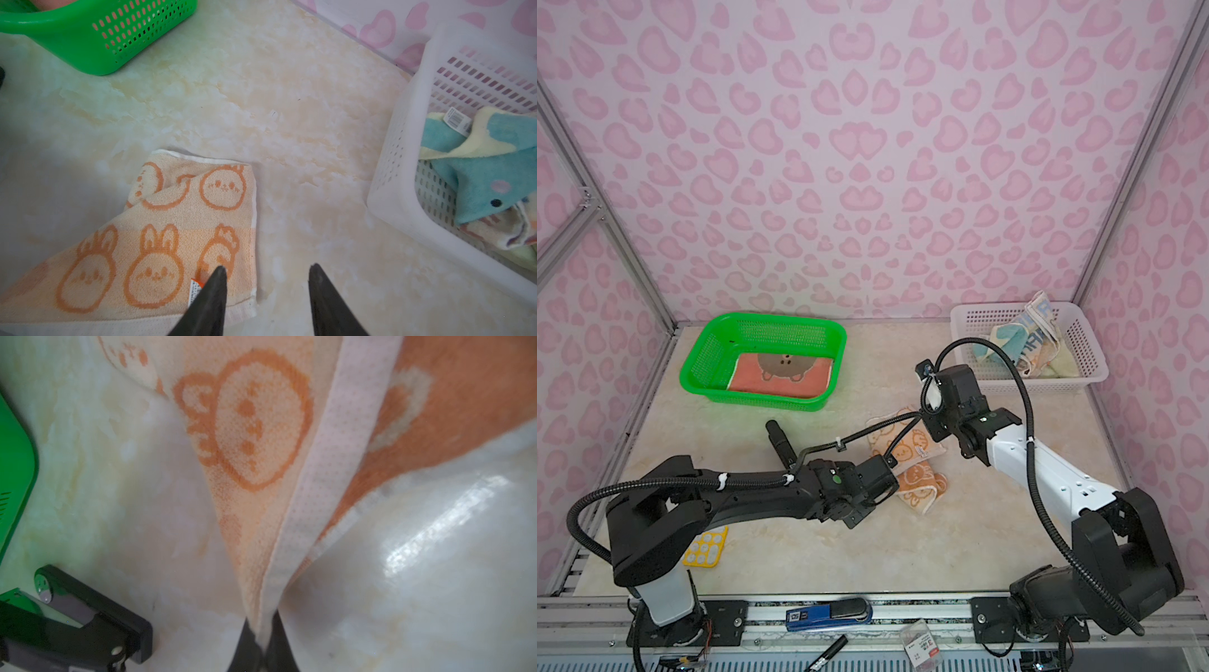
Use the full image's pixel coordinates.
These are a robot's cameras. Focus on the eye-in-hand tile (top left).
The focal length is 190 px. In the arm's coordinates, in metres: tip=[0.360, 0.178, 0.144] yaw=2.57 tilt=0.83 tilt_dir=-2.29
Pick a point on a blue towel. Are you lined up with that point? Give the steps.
Blue towel: pixel (478, 174)
Where the gripper would land if lowered vertically: (247, 257)
Gap right in the image ≈ 0.265 m
Gap up in the image ≈ 0.083 m
Image right, in the arm's axes = (cos(yaw), sin(yaw)) = (cos(2.57), sin(2.57)) = (-0.841, 0.541)
Image up, in the arm's axes = (-sin(yaw), cos(yaw)) = (-0.541, -0.841)
Move = gap right × image right + gap up × image up = 0.265 × (-0.841, 0.541) + 0.083 × (-0.541, -0.841) = (-0.268, 0.074) m
Target = tip + move = (0.360, 0.178) + (-0.268, 0.074) = (0.092, 0.252) m
Distance to move = √((-0.268)² + 0.074²) = 0.278 m
Lined up (within 0.02 m)? 0.278 ≥ 0.02, so no
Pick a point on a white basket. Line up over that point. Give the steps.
White basket: pixel (407, 146)
Where the gripper would land if lowered vertically: (247, 257)
Gap right in the image ≈ 0.129 m
Gap up in the image ≈ 0.088 m
Image right, in the arm's axes = (cos(yaw), sin(yaw)) = (cos(2.57), sin(2.57)) = (-0.841, 0.541)
Image up, in the arm's axes = (-sin(yaw), cos(yaw)) = (-0.541, -0.841)
Move = gap right × image right + gap up × image up = 0.129 × (-0.841, 0.541) + 0.088 × (-0.541, -0.841) = (-0.156, -0.004) m
Target = tip + move = (0.360, 0.178) + (-0.156, -0.004) = (0.204, 0.174) m
Distance to move = √((-0.156)² + (-0.004)²) = 0.156 m
Lined up before moving (within 0.02 m)? 0.156 ≥ 0.02, so no
